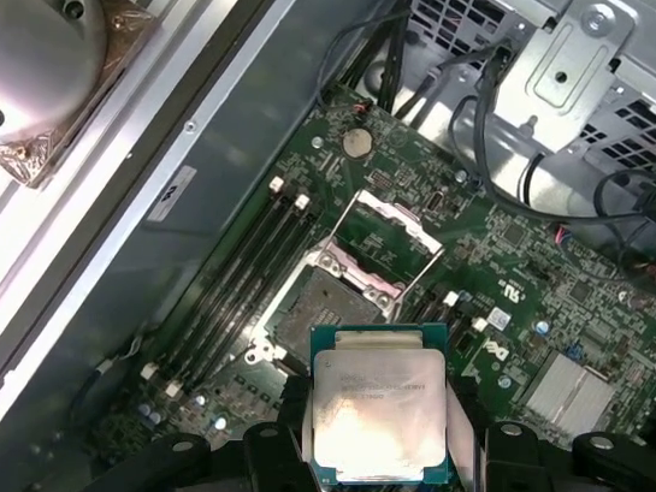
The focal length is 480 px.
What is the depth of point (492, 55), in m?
0.269
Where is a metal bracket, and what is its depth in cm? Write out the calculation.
Position in the image: (556, 83)
Edges: (525, 131), (611, 2)
Size in pixels = √((611 − 525)² + (131 − 2)²) = 155 px
Physical size ≈ 8.4 cm
Depth = focal length × physical size / size in pixels = 480 × 8.4 / 155 = 26.0 cm
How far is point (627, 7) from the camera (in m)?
0.249
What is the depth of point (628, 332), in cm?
31.7
